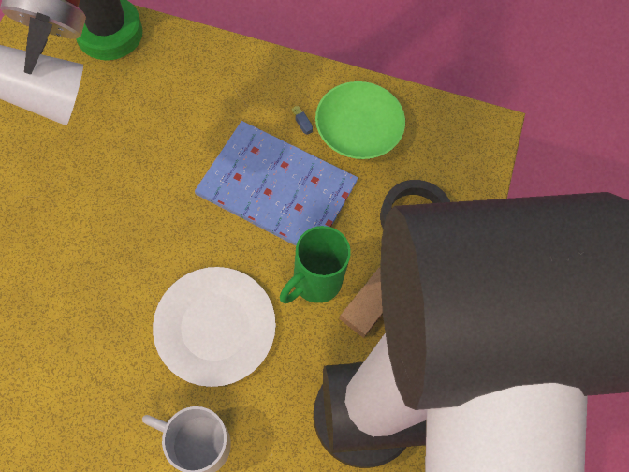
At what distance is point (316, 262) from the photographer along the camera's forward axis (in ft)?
3.075

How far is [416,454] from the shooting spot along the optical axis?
2.793 ft

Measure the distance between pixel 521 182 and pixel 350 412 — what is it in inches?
47.86

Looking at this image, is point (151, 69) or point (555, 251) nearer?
point (555, 251)

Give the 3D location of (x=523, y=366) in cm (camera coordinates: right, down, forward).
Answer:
(8.9, 5.6, 28.7)

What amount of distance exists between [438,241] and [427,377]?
0.192 feet

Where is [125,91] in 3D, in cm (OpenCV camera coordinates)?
(-29.5, -22.6, 103.2)

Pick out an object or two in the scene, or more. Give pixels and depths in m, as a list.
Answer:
- book (275, 184): 0.972 m
- box (365, 307): 0.898 m
- bowl (360, 120): 1.029 m
- plug (302, 120): 1.012 m

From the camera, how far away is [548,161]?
1.784 m

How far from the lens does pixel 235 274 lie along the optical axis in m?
0.914

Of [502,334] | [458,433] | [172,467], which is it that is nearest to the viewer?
[502,334]

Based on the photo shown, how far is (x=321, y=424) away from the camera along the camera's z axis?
2.705ft

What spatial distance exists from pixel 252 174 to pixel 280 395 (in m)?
0.321

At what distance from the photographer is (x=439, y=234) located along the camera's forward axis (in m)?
0.292

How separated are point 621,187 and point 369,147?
1.042 meters

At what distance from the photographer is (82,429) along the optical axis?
0.840m

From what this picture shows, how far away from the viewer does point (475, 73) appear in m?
1.879

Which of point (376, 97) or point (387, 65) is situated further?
point (387, 65)
